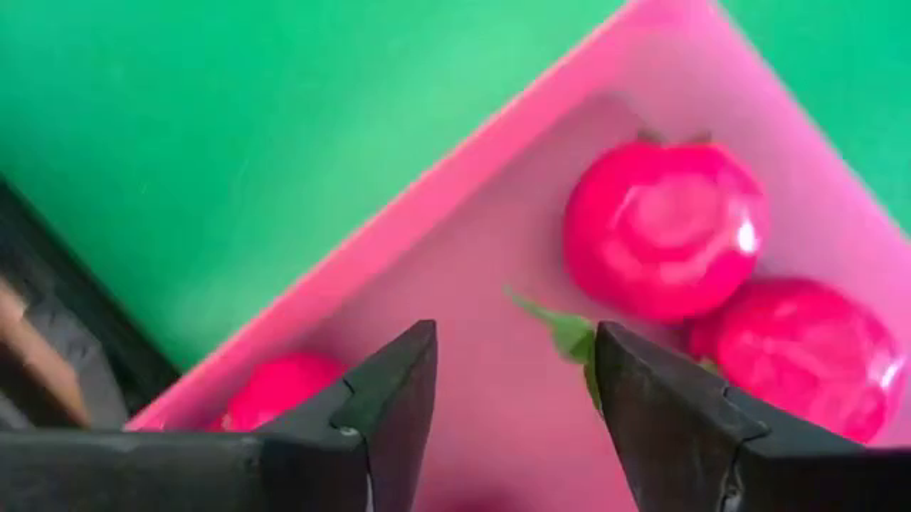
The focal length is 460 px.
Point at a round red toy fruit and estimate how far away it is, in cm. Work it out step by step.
Pixel: (665, 206)
Opposite edges: (564, 227), (765, 235)
Apparent size = sqrt((765 - 564)^2 + (235 - 227)^2) = 201 px
Physical size ≈ 7.0 cm
Distance from the camera = focal length * physical size / apparent size = 460 * 7.0 / 201 = 16.0 cm
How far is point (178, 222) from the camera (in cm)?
22.6
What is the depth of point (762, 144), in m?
0.214
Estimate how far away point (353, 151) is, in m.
0.222
